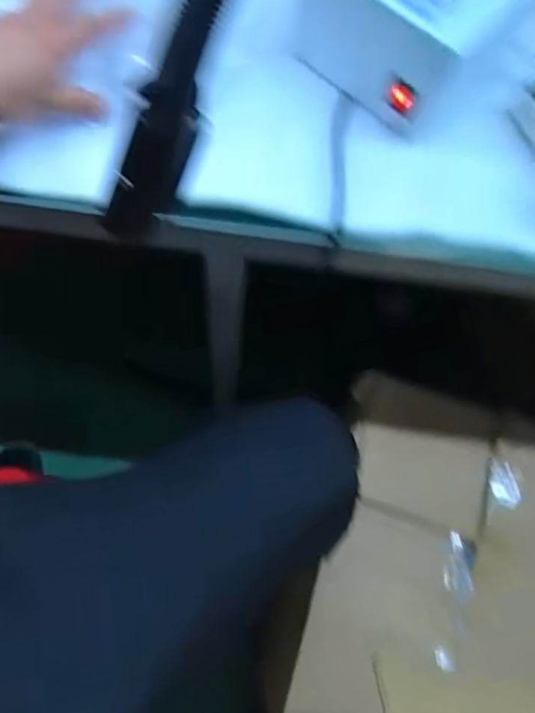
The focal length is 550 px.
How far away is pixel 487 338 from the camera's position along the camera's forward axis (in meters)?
0.78

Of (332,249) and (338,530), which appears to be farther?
(338,530)

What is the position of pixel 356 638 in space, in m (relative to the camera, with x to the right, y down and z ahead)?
(0.107, 0.346, 0.726)

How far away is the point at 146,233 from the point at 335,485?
29.4 cm

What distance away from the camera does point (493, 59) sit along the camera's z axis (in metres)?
0.47

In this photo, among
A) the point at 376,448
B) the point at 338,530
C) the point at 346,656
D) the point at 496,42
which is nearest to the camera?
the point at 496,42

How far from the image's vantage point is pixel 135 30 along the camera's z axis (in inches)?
17.12

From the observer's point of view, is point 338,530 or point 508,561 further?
point 508,561

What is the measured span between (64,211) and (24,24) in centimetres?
16.1

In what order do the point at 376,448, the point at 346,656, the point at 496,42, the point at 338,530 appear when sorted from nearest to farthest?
the point at 496,42 < the point at 338,530 < the point at 346,656 < the point at 376,448

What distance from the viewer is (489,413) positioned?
0.83 meters

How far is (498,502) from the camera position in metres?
0.84

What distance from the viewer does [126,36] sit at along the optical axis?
0.43 meters

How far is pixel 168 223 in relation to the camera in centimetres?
45.7

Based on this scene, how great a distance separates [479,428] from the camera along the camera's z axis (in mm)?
842

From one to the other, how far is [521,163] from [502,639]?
0.61m

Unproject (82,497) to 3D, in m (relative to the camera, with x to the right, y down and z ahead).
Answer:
(-0.158, 0.119, 0.473)

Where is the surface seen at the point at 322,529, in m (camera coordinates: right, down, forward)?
(0.050, 0.161, 0.542)

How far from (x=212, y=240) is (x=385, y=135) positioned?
19.8 centimetres

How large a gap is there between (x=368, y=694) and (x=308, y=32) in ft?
2.40

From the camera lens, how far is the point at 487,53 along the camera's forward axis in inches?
18.37

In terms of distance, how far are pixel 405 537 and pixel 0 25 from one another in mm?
728

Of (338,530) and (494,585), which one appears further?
(494,585)
